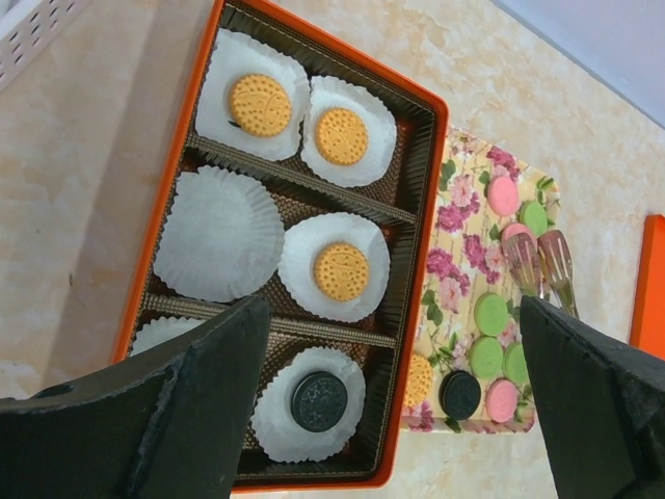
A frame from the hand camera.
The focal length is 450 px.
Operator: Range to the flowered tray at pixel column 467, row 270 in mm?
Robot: 465 mm.
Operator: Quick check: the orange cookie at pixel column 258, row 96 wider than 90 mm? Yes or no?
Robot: No.
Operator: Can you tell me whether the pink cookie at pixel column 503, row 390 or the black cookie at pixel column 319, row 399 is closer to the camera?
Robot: The black cookie.
